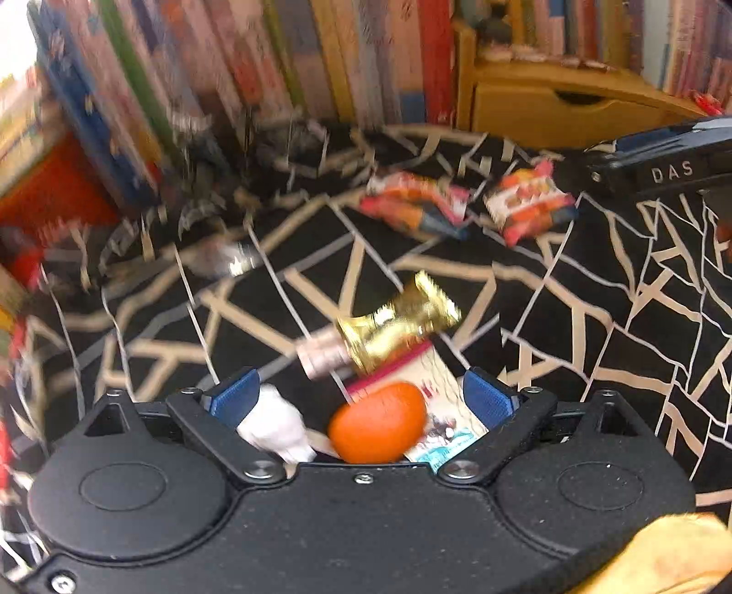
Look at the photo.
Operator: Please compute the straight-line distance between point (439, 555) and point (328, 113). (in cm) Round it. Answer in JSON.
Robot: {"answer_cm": 34}
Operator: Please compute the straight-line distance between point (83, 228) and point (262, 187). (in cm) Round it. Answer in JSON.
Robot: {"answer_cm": 21}
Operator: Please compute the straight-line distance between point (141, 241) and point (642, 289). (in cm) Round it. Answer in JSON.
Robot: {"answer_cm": 44}
